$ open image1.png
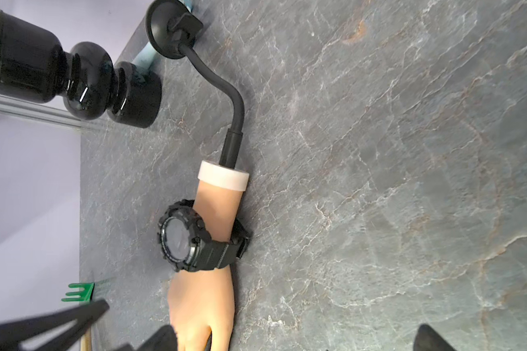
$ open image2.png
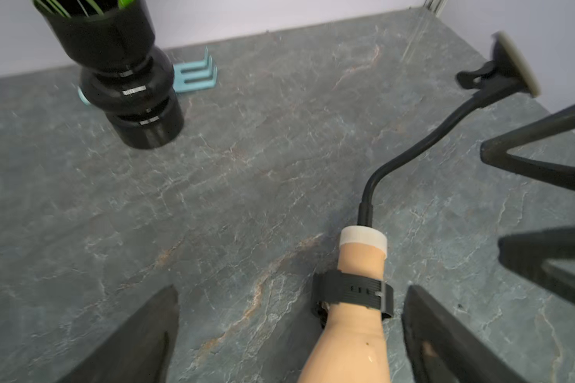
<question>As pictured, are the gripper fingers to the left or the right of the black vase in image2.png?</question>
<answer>right</answer>
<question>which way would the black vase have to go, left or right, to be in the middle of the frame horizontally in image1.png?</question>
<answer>right</answer>
